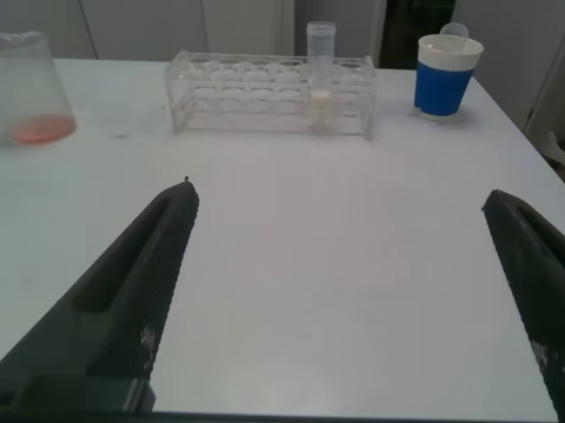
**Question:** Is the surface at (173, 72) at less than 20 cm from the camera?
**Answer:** nope

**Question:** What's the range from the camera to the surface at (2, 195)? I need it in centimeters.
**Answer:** It's roughly 38.0 cm from the lens.

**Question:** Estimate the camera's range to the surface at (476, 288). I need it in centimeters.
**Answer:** Around 27.9 cm.

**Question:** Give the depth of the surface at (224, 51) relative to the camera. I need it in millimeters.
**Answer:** 1267 mm from the camera.

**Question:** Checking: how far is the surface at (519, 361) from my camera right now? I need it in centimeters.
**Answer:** Estimated at 23.4 cm.

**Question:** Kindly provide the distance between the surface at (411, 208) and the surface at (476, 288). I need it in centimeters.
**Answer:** That's roughly 9.9 cm.

